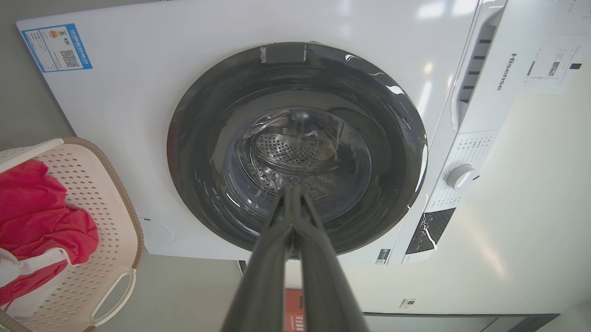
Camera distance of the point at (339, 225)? approximately 51.4 centimetres
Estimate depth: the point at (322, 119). approximately 40.6 centimetres
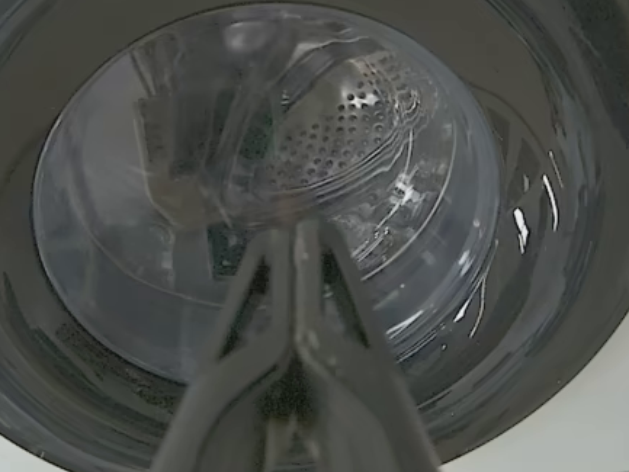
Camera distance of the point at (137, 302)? approximately 51.6 centimetres
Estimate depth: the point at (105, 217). approximately 47.1 centimetres
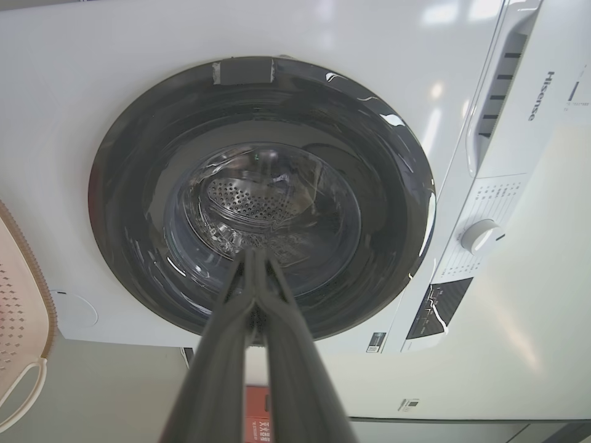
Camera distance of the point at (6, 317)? approximately 41.3 centimetres
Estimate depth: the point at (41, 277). approximately 40.6 centimetres
